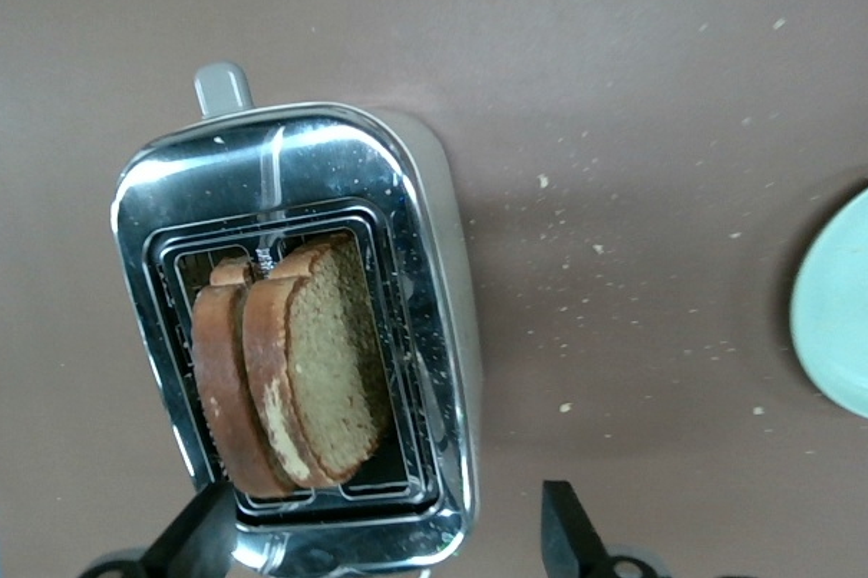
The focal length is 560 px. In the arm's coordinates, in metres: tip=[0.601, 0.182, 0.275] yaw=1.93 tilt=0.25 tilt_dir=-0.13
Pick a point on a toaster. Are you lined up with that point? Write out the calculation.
Toaster: at (434, 296)
Going straight down, the gripper lands at: (428, 353)
Gap right in the image ≈ 0.002 m
Gap up in the image ≈ 0.028 m
Image right, in the arm's axes = (cos(yaw), sin(yaw)) = (cos(1.93), sin(1.93)) = (-0.352, 0.936)
Image up, in the arm's axes = (-sin(yaw), cos(yaw)) = (-0.936, -0.352)
Move = gap right * image right + gap up * image up = 0.002 * (-0.352, 0.936) + 0.028 * (-0.936, -0.352) = (-0.027, -0.008) m
Goal = tip + move = (0.601, 0.182) + (-0.027, -0.008) = (0.574, 0.174) m
Distance to move = sqrt((-0.027)^2 + (-0.008)^2) = 0.028 m
Lined up (within 0.02 m)? 0.028 >= 0.02, so no
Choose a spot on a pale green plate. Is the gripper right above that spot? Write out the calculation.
Pale green plate: at (844, 301)
Going straight down, the gripper lands at: (428, 353)
Gap right in the image ≈ 0.287 m
Gap up in the image ≈ -0.029 m (measured parallel to the ground, though from here the point appears above the landing spot)
Image right, in the arm's axes = (cos(yaw), sin(yaw)) = (cos(1.93), sin(1.93)) = (-0.352, 0.936)
Image up, in the arm's axes = (-sin(yaw), cos(yaw)) = (-0.936, -0.352)
Move = gap right * image right + gap up * image up = 0.287 * (-0.352, 0.936) + (-0.029) * (-0.936, -0.352) = (-0.074, 0.279) m
Goal = tip + move = (0.601, 0.182) + (-0.074, 0.279) = (0.527, 0.461) m
Distance to move = sqrt((-0.074)^2 + 0.279^2) = 0.289 m
Lined up (within 0.02 m)? 0.289 >= 0.02, so no
